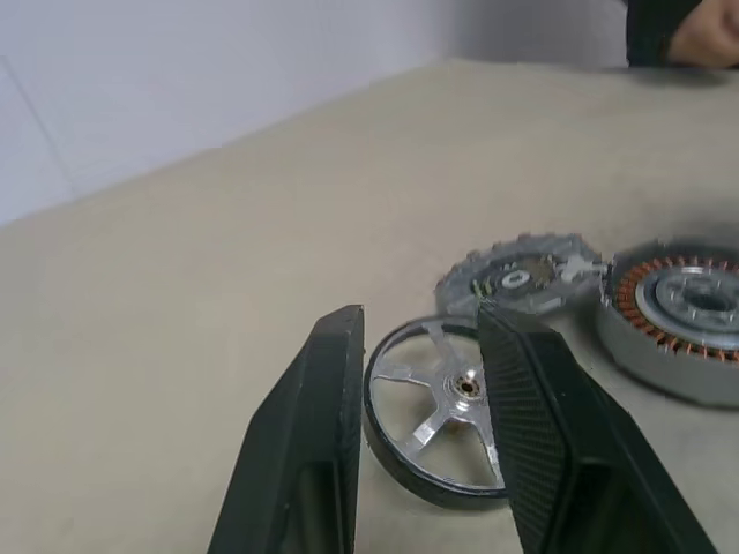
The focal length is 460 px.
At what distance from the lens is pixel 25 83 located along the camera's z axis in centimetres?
50.1

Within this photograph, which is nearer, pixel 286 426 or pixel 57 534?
pixel 286 426

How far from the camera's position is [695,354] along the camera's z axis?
0.615 feet

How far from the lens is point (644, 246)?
0.798 ft

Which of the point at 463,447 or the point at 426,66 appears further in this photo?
the point at 426,66

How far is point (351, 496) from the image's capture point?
0.070 m

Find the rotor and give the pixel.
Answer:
(464,404)

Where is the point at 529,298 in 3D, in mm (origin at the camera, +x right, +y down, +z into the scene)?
(80, 10, 231)

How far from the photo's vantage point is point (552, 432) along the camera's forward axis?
65 millimetres

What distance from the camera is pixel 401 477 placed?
0.164 metres

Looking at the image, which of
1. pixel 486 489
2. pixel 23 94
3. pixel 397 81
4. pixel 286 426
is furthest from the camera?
pixel 397 81

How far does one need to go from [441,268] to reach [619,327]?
0.377 ft

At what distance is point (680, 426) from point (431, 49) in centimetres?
82.2

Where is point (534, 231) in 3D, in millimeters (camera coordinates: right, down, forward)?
(112, -33, 315)

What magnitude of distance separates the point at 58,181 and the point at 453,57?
27.63 inches

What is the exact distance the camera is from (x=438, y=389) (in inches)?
8.01

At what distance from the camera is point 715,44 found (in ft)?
1.545

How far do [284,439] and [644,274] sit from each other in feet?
0.730
